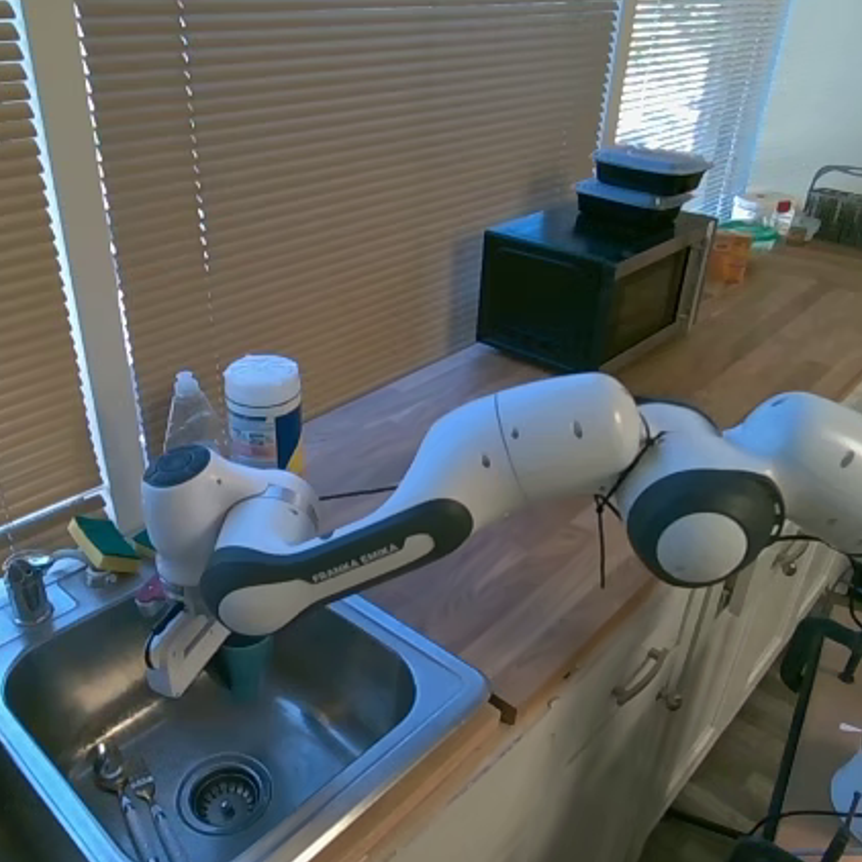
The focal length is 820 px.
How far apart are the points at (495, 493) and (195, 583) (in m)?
0.331
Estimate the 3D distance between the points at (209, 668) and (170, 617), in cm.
15.1
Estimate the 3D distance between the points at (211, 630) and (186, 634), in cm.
5.0
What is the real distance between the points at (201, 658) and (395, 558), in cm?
31.1
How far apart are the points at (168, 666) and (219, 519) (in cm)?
17.2
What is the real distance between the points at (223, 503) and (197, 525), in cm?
3.4
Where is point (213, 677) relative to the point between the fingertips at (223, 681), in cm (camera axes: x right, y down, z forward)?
-1.0, -1.0, -1.7
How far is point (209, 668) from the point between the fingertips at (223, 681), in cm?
4.2
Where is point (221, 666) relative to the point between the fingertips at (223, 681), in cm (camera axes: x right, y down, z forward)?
0.3, -2.8, -3.8
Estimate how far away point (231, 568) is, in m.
0.744
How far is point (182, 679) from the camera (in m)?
0.900
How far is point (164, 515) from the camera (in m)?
0.808
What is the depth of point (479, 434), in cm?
72.7
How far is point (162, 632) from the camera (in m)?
0.868
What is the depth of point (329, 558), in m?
0.729
